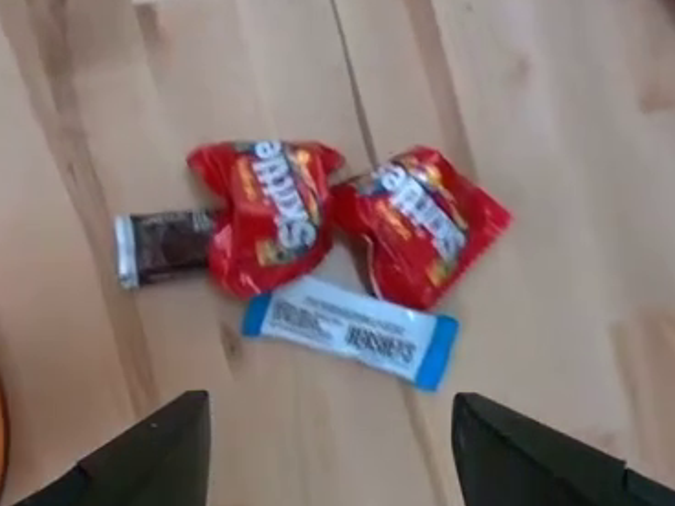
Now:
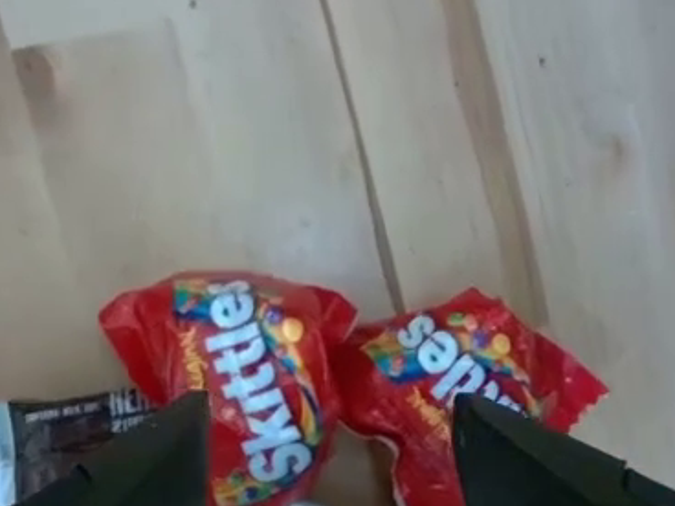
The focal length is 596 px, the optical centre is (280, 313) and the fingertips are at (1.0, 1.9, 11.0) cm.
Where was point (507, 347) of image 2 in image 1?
[439, 174]
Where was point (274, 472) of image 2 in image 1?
[293, 241]
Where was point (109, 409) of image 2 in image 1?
[192, 219]
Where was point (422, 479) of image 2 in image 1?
[388, 263]
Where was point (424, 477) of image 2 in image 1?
[389, 262]
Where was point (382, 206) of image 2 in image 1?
[362, 97]
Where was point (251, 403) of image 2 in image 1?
[279, 197]
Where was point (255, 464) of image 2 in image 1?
[282, 234]
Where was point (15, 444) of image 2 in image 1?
[135, 242]
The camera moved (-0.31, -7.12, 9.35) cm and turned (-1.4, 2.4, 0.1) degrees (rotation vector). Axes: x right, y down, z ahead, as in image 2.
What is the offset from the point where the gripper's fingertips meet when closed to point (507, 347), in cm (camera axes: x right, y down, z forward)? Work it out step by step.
In image 1: (439, 174)
Lens distortion: small
With the camera's turn undone = (439, 174) rotated by (1.4, -2.4, -0.1) degrees = (413, 160)
Parallax in y = 160 − 347 = -187 px
Pixels from centre = 160 − 313 = -153 px
Depth = (focal length × move down − pixels from centre × move ahead) ÷ parallax = (596 × (-7.12) − (-153) × 9.35) ÷ (-187) = (-4243.52 − (-1430.55)) ÷ (-187) = -2812.97 ÷ (-187) = 15.0 cm
Right of the camera = (x − centre x) × depth ÷ focal length = (507 − 280) × 15.0 ÷ 596 = 5.7 cm
Down from the camera = (y − centre y) × depth ÷ focal length = (347 − 313) × 15.0 ÷ 596 = 0.9 cm
From the fingertips = (right, down, depth) − fingertips = (5.7, 0.9, 15.0) − (1.0, 1.9, 11.0) = (4.7, -1.0, 4.0) cm
Is that point where the fingertips would close? no
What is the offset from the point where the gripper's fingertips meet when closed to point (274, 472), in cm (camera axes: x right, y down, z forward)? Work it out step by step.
In image 1: (293, 241)
Lens distortion: small
With the camera's turn undone = (293, 241) rotated by (1.4, -2.4, -0.1) degrees = (268, 226)
Parallax in y = 226 − 472 = -246 px
Pixels from centre = 226 − 313 = -87 px
Depth = (focal length × move down − pixels from centre × move ahead) ÷ parallax = (596 × (-7.12) − (-87) × 9.35) ÷ (-246) = (-4243.52 − (-813.45)) ÷ (-246) = -3430.07 ÷ (-246) = 13.9 cm
Right of the camera = (x − centre x) × depth ÷ focal length = (274 − 280) × 13.9 ÷ 596 = -0.1 cm
Down from the camera = (y − centre y) × depth ÷ focal length = (472 − 313) × 13.9 ÷ 596 = 3.7 cm
From the fingertips = (right, down, depth) − fingertips = (-0.1, 3.7, 13.9) − (1.0, 1.9, 11.0) = (-1.1, 1.8, 2.9) cm
Is that point where the fingertips would close? no
